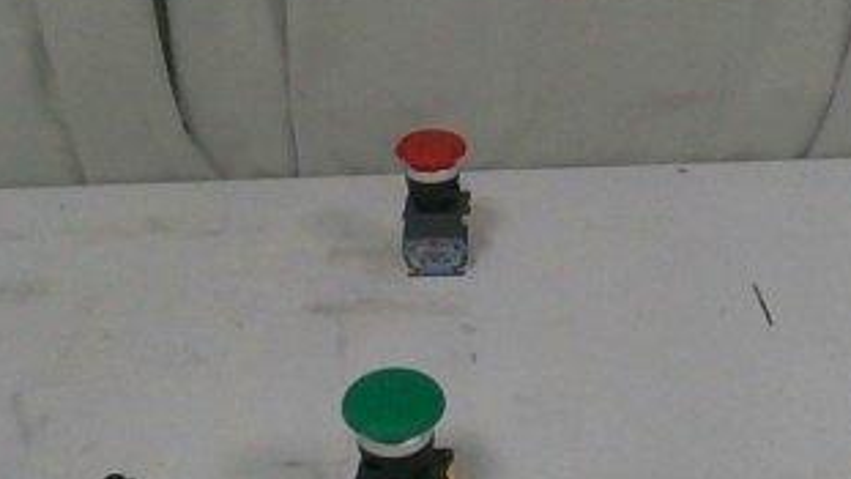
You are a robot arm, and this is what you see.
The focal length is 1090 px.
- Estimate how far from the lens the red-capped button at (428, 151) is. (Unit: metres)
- About 0.579 m
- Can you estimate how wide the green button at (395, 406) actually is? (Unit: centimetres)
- About 3.7 cm
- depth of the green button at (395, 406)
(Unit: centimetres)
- About 40.0 cm
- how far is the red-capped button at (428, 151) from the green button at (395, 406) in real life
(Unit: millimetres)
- About 208 mm
